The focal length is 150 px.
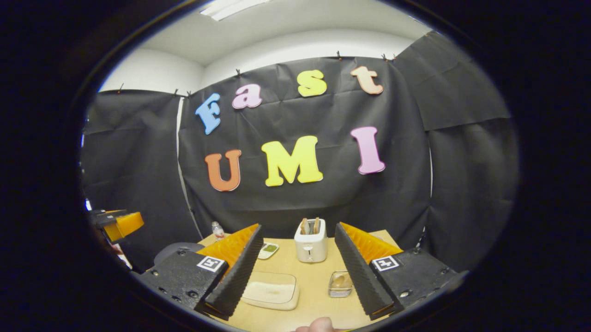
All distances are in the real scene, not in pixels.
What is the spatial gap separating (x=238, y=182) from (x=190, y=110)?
864mm

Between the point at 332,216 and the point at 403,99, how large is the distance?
1.051 metres

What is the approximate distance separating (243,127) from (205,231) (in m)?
0.998

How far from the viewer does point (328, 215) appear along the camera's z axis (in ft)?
2.736

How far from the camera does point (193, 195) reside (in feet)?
3.185

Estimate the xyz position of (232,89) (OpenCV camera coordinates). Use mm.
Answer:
(-519, -732, 944)

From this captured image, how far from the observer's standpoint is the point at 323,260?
20.49 inches

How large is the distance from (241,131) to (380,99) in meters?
0.990

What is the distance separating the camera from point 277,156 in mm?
914

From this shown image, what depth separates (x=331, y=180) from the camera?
0.839m

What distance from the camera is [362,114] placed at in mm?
813

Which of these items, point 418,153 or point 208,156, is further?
point 208,156

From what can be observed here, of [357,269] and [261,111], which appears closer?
[357,269]

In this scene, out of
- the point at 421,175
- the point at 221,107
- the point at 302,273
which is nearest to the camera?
the point at 302,273

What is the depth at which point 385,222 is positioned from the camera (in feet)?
2.500

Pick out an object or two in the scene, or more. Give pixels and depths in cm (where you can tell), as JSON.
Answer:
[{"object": "wire chopstick holder", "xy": [340, 283]}, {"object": "cooker", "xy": [168, 251]}, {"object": "white toaster", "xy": [310, 244], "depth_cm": 51.1}]

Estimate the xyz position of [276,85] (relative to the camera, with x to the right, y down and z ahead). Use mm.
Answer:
(-148, -692, 904)

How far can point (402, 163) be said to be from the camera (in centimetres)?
74.5
